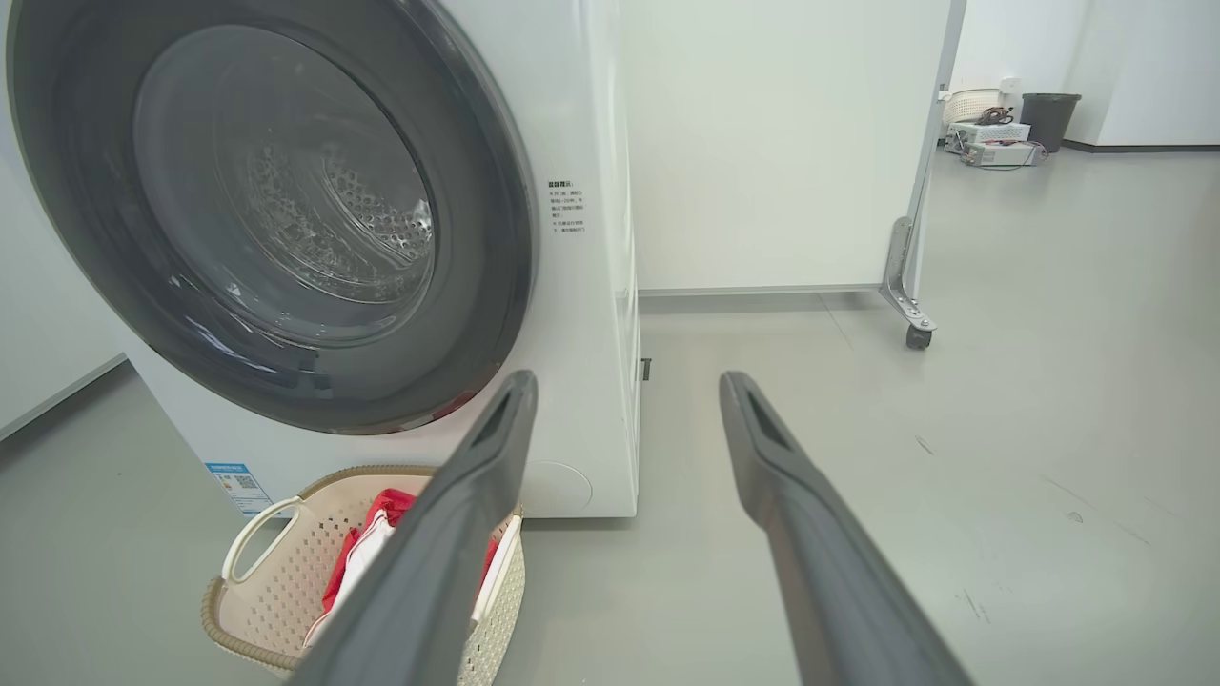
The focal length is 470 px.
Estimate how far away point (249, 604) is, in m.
0.47
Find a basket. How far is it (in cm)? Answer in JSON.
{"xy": [260, 603], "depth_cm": 48.2}
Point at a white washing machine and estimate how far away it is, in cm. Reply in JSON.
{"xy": [311, 189], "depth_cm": 45.7}
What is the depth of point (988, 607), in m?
0.51
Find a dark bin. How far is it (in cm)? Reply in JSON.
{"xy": [1048, 108], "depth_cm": 254.4}
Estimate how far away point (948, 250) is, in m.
1.43
